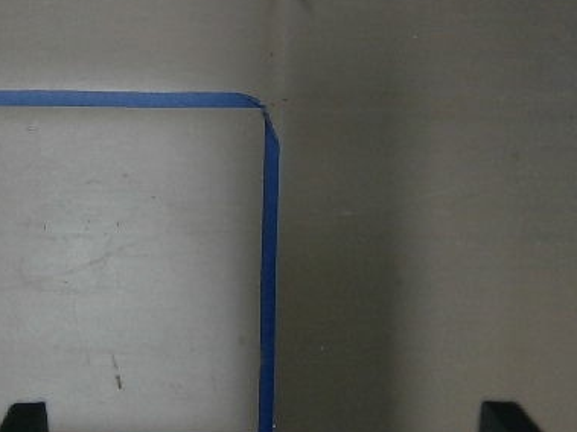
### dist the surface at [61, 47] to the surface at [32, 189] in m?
0.096 m

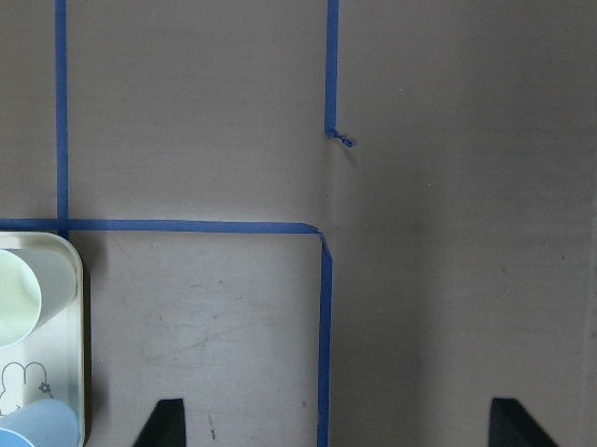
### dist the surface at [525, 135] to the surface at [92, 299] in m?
0.419 m

